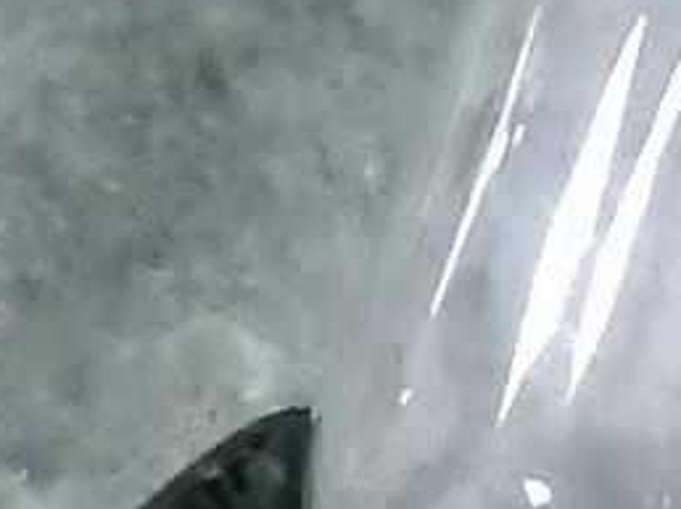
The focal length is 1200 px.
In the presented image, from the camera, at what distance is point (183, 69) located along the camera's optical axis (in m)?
0.16

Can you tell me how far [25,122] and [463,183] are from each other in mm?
56

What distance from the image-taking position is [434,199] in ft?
0.50

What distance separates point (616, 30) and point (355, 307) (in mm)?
49

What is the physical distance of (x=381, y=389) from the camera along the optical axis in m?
0.15

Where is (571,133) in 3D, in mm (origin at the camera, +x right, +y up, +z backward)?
(28, 15, -144)

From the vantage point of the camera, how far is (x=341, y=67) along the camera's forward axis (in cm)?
15.8

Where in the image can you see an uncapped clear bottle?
(677, 154)

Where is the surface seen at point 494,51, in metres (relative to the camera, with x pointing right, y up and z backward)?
(0.019, 0.026, -0.150)

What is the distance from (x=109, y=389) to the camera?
163 mm

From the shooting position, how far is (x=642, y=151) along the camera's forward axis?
142 millimetres

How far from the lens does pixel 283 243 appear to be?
0.526 feet

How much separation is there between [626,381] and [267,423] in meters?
0.04

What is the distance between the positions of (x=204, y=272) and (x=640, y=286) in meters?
0.06

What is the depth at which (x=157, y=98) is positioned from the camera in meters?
0.16
